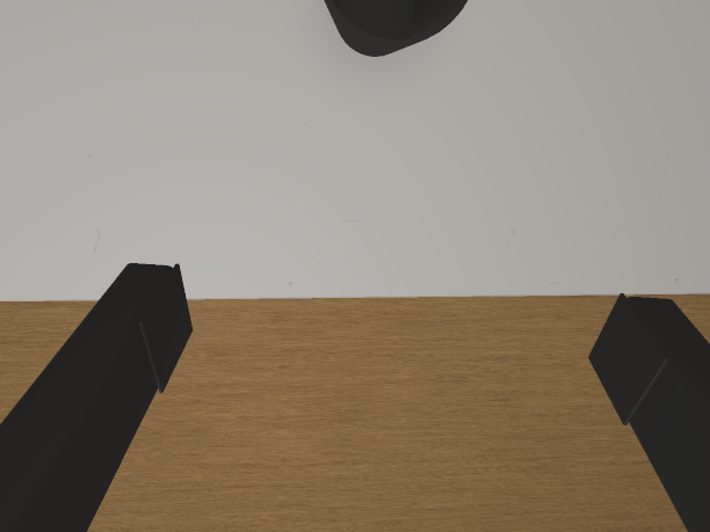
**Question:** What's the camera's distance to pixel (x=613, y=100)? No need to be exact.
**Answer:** The camera is 36 cm from pixel (x=613, y=100).

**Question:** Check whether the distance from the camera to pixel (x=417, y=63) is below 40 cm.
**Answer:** yes

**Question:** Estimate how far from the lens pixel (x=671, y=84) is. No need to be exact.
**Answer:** Estimated at 35 cm.

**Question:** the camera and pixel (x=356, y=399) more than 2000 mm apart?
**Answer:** no

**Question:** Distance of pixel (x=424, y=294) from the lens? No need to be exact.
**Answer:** Looks like 39 cm.

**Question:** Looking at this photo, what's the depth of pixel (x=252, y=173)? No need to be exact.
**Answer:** Its depth is about 35 cm.

